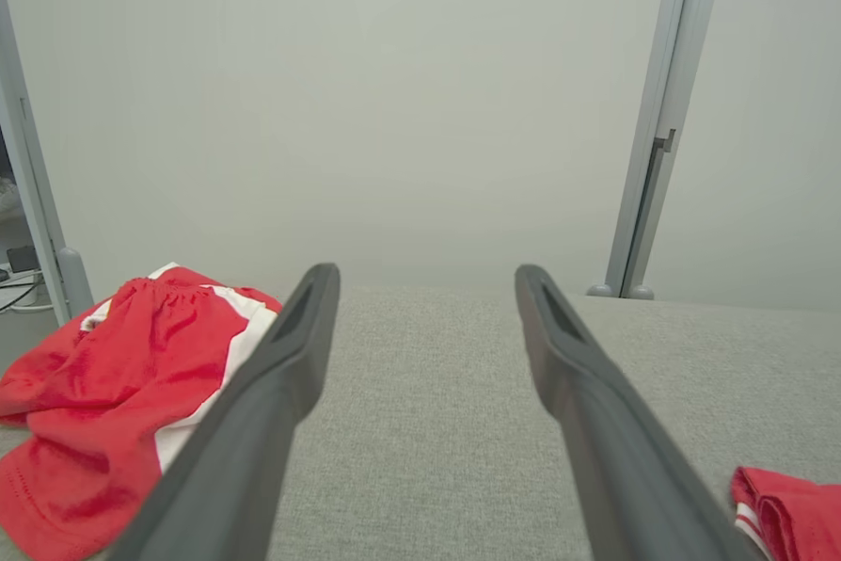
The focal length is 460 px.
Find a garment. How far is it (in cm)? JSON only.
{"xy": [114, 388], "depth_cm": 29.4}
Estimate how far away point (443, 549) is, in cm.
22.4
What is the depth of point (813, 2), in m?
0.590
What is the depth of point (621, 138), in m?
0.681
